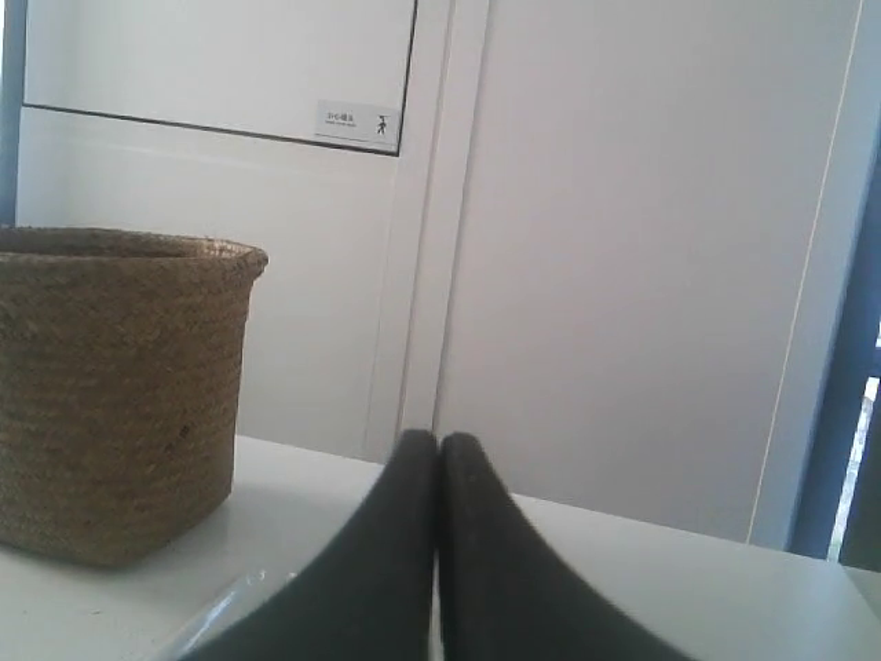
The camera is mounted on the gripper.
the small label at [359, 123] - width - 7 cm
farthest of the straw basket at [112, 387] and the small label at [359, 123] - the small label
